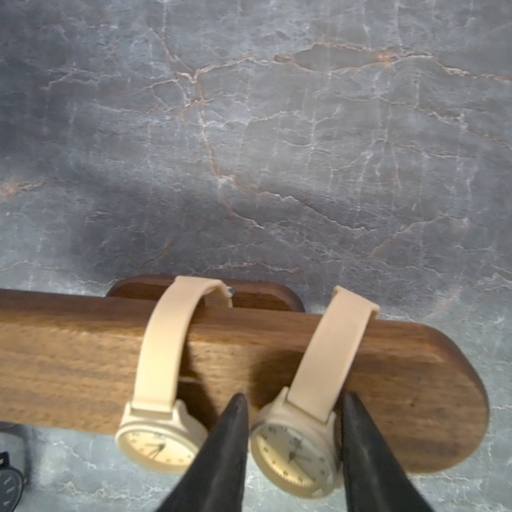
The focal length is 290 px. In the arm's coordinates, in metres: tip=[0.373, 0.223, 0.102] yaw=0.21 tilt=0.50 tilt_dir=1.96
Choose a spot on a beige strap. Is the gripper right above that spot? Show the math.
Beige strap: at (330, 353)
Spot straight below the gripper: (293, 412)
Gap right in the picture ≈ 0.011 m
Gap up in the picture ≈ 0.020 m
Picture right, in the arm's axes = (cos(yaw), sin(yaw)) = (cos(0.21), sin(0.21)) = (0.978, 0.208)
Picture up, in the arm's axes = (-sin(yaw), cos(yaw)) = (-0.208, 0.978)
Move = gap right × picture right + gap up × picture up = 0.011 × (0.978, 0.208) + 0.020 × (-0.208, 0.978) = (0.007, 0.022) m
Target = tip + move = (0.373, 0.223) + (0.007, 0.022) = (0.380, 0.245) m
Length of the move = √(0.007² + 0.022²) = 0.023 m
Lined up (within 0.02 m)? 0.023 ≥ 0.02, so no
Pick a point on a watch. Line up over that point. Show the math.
Watch: at (293, 446)
Spot straight below the gripper: (293, 412)
Gap right in the picture ≈ 0.000 m
Gap up in the picture ≈ -0.007 m
Picture right, in the arm's axes = (cos(yaw), sin(yaw)) = (cos(0.21), sin(0.21)) = (0.978, 0.208)
Picture up, in the arm's axes = (-sin(yaw), cos(yaw)) = (-0.208, 0.978)
Move = gap right × picture right + gap up × picture up = 0.000 × (0.978, 0.208) + (-0.007) × (-0.208, 0.978) = (0.001, -0.007) m
Target = tip + move = (0.373, 0.223) + (0.001, -0.007) = (0.374, 0.216) m
Length of the move = √(0.001² + (-0.007)²) = 0.007 m
Lined up before moving (within 0.02 m)? 0.007 < 0.02, so yes
